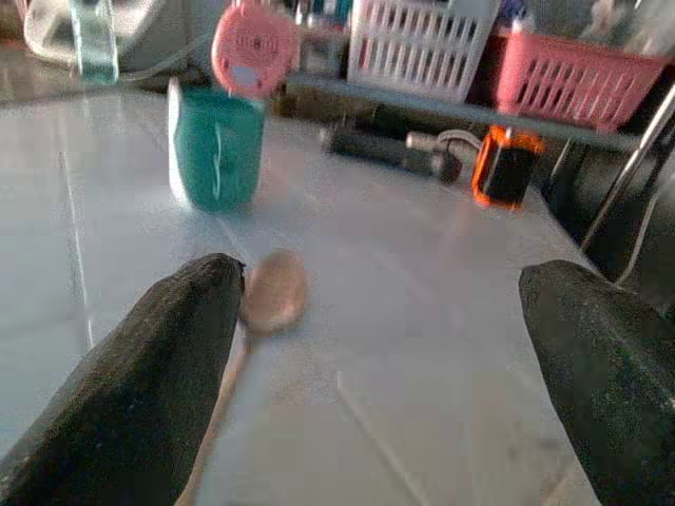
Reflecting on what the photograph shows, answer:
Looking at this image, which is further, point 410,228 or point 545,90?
point 545,90

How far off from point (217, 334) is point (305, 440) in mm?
134

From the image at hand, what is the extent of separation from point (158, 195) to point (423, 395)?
30.3 cm

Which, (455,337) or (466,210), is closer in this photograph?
(455,337)

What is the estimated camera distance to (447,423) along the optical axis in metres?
0.221

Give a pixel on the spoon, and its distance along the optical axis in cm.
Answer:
(268, 297), 26.6 cm

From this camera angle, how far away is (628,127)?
0.754 metres

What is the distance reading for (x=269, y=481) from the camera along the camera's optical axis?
0.582ft

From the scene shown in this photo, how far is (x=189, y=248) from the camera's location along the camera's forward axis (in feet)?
1.077

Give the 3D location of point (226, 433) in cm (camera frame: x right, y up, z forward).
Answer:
(-5.1, -8.4, 19.3)

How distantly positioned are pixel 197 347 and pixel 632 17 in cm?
93.9

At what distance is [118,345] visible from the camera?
2.50 inches

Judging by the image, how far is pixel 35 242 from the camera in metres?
0.300

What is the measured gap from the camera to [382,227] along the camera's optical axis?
0.430 metres

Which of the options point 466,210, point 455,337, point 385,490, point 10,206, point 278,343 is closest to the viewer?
point 385,490

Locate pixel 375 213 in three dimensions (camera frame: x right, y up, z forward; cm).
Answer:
(3.9, 3.6, 45.9)

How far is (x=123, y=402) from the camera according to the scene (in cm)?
5.6

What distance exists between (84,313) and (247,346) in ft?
0.312
